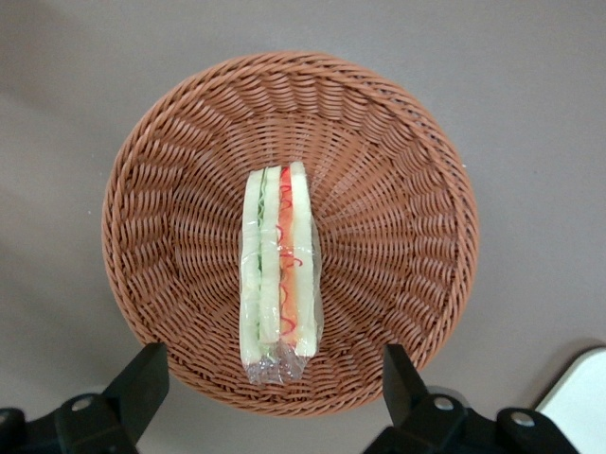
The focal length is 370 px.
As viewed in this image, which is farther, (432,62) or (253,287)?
(432,62)

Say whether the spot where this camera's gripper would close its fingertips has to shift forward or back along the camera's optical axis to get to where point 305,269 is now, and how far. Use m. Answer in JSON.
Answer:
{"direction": "forward", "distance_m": 0.083}

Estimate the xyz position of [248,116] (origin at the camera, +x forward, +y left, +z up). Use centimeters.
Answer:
(30.3, 4.7, 9.5)

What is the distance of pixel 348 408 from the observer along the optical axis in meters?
0.308

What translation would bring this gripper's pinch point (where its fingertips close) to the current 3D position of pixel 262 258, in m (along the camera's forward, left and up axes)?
(0.087, 0.017, 0.034)

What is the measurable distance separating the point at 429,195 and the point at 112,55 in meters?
0.289

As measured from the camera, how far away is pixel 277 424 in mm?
381

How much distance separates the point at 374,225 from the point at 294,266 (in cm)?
9.8

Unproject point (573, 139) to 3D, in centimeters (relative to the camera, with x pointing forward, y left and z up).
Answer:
(30.7, -22.5, 7.8)

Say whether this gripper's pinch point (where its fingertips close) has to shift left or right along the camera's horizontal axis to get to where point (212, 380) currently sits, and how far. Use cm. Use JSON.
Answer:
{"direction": "left", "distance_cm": 6.9}

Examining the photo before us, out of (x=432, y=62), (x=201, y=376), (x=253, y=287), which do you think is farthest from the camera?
(x=201, y=376)

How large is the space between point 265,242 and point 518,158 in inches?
9.00

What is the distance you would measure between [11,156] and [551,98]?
1.555 ft

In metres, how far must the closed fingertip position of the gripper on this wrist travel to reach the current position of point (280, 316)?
0.066

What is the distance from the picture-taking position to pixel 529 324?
0.344 m

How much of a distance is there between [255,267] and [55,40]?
26.5 cm

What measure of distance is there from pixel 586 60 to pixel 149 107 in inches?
14.31

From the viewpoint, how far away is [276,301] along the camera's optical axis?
0.766ft

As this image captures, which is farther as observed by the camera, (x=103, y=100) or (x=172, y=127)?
(x=103, y=100)

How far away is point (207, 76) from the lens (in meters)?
0.258

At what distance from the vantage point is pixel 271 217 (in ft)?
0.871

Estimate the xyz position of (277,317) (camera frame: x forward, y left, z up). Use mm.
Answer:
(229, 17, -53)

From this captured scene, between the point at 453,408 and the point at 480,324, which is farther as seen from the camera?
the point at 480,324

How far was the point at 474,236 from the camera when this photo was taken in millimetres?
269

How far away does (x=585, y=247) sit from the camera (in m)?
0.326

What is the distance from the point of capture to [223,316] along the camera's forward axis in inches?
13.55

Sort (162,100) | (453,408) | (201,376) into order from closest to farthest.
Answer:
1. (453,408)
2. (162,100)
3. (201,376)
